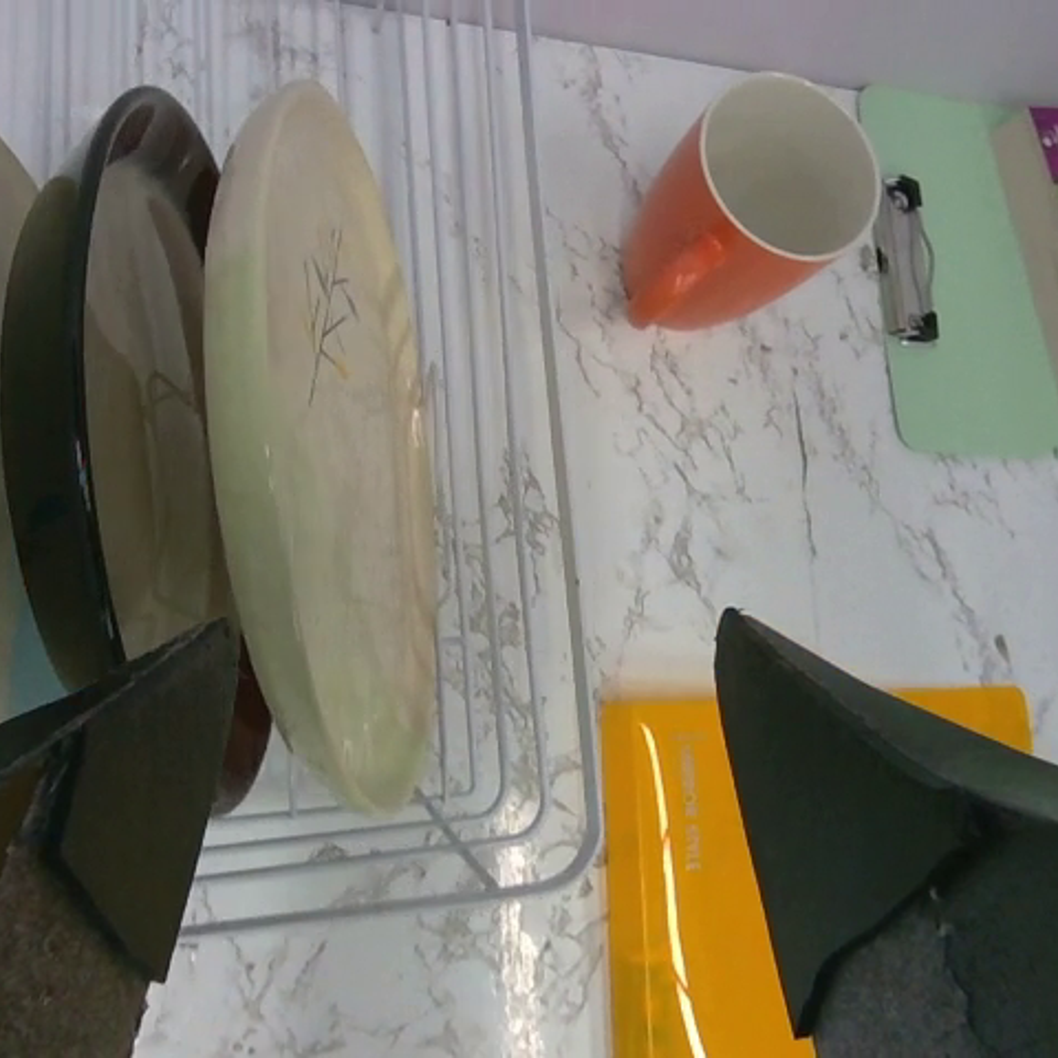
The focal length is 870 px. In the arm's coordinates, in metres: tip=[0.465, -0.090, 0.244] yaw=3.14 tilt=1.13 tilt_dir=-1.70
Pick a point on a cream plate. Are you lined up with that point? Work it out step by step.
Cream plate: at (320, 446)
Going straight down, the gripper lands at: (389, 675)
Gap right in the image ≈ -0.024 m
Gap up in the image ≈ 0.053 m
Image right, in the arm's axes = (cos(yaw), sin(yaw)) = (cos(3.14), sin(3.14)) = (-1.000, 0.002)
Image up, in the arm's axes = (-sin(yaw), cos(yaw)) = (-0.002, -1.000)
Move = gap right × image right + gap up × image up = -0.024 × (-1.000, 0.002) + 0.053 × (-0.002, -1.000) = (0.024, -0.053) m
Target = tip + move = (0.465, -0.090) + (0.024, -0.053) = (0.489, -0.143) m
Length of the move = √(0.024² + (-0.053)²) = 0.058 m
Lined up (within 0.02 m)? 0.058 ≥ 0.02, so no
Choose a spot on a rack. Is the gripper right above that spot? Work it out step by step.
Rack: at (433, 87)
Going straight down, the gripper lands at: (389, 675)
Gap right in the image ≈ 0.032 m
Gap up in the image ≈ 0.291 m
Image right, in the arm's axes = (cos(yaw), sin(yaw)) = (cos(3.14), sin(3.14)) = (-1.000, 0.002)
Image up, in the arm's axes = (-sin(yaw), cos(yaw)) = (-0.002, -1.000)
Move = gap right × image right + gap up × image up = 0.032 × (-1.000, 0.002) + 0.291 × (-0.002, -1.000) = (-0.033, -0.291) m
Target = tip + move = (0.465, -0.090) + (-0.033, -0.291) = (0.432, -0.381) m
Length of the move = √((-0.033)² + (-0.291)²) = 0.293 m
Lined up (within 0.02 m)? 0.293 ≥ 0.02, so no
